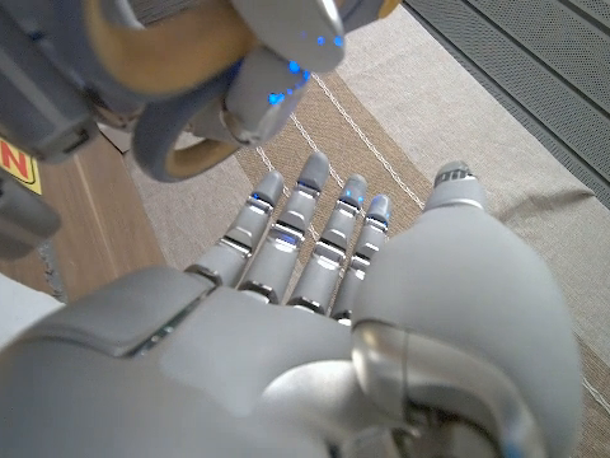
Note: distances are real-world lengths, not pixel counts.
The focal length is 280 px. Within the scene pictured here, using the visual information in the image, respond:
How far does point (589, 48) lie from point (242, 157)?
130.0cm

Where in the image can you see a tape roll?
(173,103)

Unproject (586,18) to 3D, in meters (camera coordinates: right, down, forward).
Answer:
(1.012, -0.701, 0.904)

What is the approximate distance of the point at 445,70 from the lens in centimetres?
69.4

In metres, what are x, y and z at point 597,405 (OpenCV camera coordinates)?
(0.487, 0.271, 0.398)

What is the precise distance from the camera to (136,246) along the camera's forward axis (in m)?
0.522

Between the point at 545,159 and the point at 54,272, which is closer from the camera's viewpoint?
the point at 54,272

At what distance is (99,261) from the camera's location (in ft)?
1.305

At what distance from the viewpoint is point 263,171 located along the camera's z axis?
2.128 feet

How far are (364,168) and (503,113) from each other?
14.54 inches

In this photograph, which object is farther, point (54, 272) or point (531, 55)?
point (531, 55)

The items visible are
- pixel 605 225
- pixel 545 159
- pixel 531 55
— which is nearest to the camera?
pixel 605 225

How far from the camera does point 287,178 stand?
63.4 cm

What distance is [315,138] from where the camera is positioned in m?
0.664

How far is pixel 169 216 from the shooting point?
2.102 feet

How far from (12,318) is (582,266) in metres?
0.793

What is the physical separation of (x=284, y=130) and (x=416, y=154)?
311 millimetres

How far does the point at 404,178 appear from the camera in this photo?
59.6 centimetres
